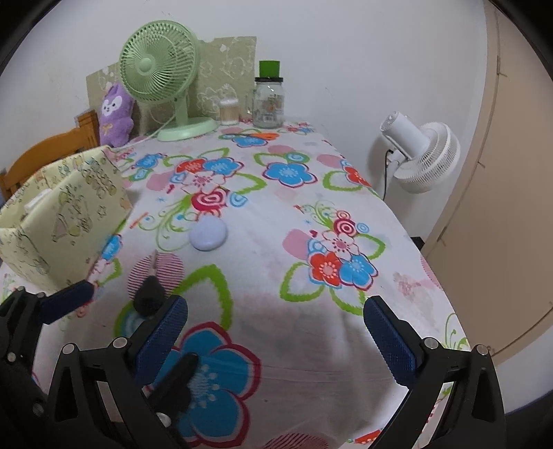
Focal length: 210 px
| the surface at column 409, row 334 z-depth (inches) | 2.7 |
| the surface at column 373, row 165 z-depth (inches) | 30.1 |
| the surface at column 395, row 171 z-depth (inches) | 24.0 |
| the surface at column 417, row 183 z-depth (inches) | 20.8 |
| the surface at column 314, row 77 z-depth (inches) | 20.5 |
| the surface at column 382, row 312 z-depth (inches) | 3.5 |
